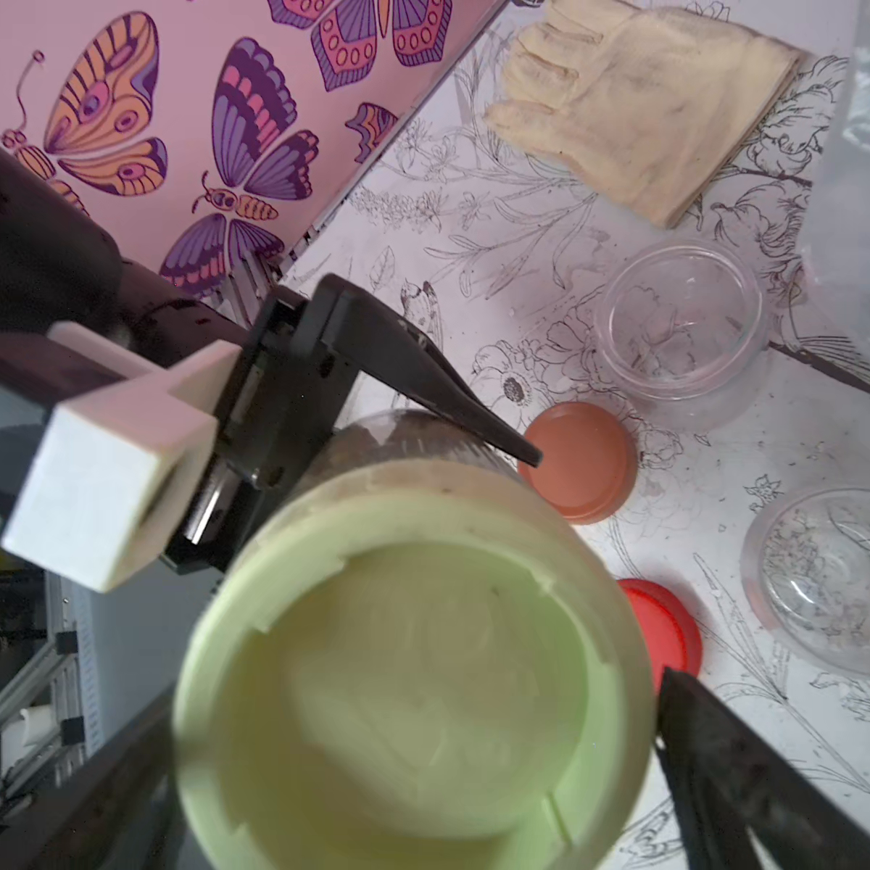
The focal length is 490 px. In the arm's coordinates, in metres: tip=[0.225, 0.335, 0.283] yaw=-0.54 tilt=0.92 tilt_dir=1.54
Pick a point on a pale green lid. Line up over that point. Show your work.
Pale green lid: at (415, 700)
Where the gripper would land: (431, 706)
Error right in the image ≈ 0.000 m
Error up in the image ≈ 0.001 m
Image right, in the arm's axes = (cos(yaw), sin(yaw)) = (cos(-0.54), sin(-0.54)) = (0.858, -0.514)
Image up, in the arm's axes = (-sin(yaw), cos(yaw)) = (0.514, 0.858)
Move = error right × image right + error up × image up = 0.000 × (0.858, -0.514) + 0.001 × (0.514, 0.858) = (0.001, 0.001) m
New position = tip + move = (0.225, 0.335) + (0.001, 0.001) = (0.226, 0.336) m
Length of the move = √(0.001² + 0.001²) = 0.001 m
Already lined up (within 0.02 m)? 0.001 < 0.02, so yes
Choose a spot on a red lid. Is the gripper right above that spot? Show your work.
Red lid: at (661, 633)
Where the gripper would land: (431, 706)
Error right in the image ≈ 0.004 m
Error up in the image ≈ -0.001 m
Image right, in the arm's axes = (cos(yaw), sin(yaw)) = (cos(-0.54), sin(-0.54)) = (0.858, -0.514)
Image up, in the arm's axes = (-sin(yaw), cos(yaw)) = (0.514, 0.858)
Move = error right × image right + error up × image up = 0.004 × (0.858, -0.514) + (-0.001) × (0.514, 0.858) = (0.003, -0.003) m
New position = tip + move = (0.225, 0.335) + (0.003, -0.003) = (0.228, 0.332) m
Length of the move = √(0.003² + (-0.003)²) = 0.004 m
Lined up (within 0.02 m)? 0.004 < 0.02, so yes
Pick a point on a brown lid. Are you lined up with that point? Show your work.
Brown lid: at (581, 459)
Where the gripper would land: (431, 706)
Error right in the image ≈ -0.036 m, after correcting for the viewing angle (in raw pixels, the point is right of the landing spot)
Error up in the image ≈ 0.104 m
Image right, in the arm's axes = (cos(yaw), sin(yaw)) = (cos(-0.54), sin(-0.54)) = (0.858, -0.514)
Image up, in the arm's axes = (-sin(yaw), cos(yaw)) = (0.514, 0.858)
Move = error right × image right + error up × image up = -0.036 × (0.858, -0.514) + 0.104 × (0.514, 0.858) = (0.023, 0.108) m
New position = tip + move = (0.225, 0.335) + (0.023, 0.108) = (0.248, 0.443) m
Length of the move = √(0.023² + 0.108²) = 0.110 m
Lined up (within 0.02 m)? 0.110 ≥ 0.02, so no
